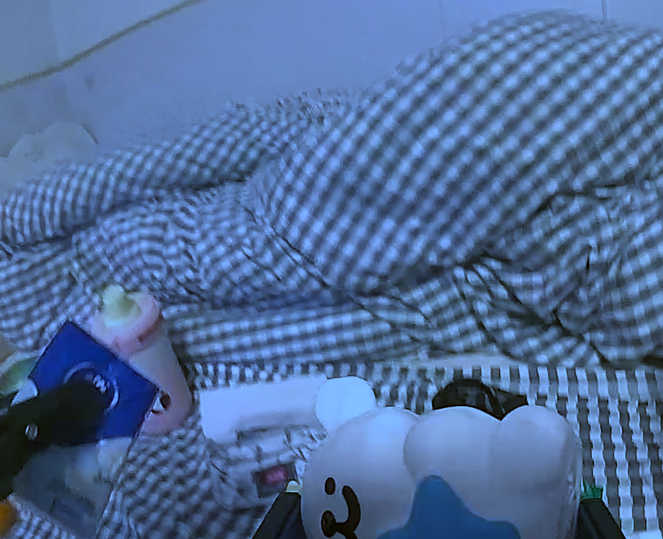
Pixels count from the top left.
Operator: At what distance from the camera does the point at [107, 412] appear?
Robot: 18.2 centimetres
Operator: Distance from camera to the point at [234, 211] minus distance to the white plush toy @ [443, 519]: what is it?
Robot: 48.8 centimetres
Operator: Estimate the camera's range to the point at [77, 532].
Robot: 16.1 centimetres
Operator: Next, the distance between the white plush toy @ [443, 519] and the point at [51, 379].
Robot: 15.8 centimetres
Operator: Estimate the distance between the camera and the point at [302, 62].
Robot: 131.5 centimetres
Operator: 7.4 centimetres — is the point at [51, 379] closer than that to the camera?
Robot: No
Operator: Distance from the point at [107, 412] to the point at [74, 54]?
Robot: 184.3 centimetres
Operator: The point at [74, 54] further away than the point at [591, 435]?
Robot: Yes
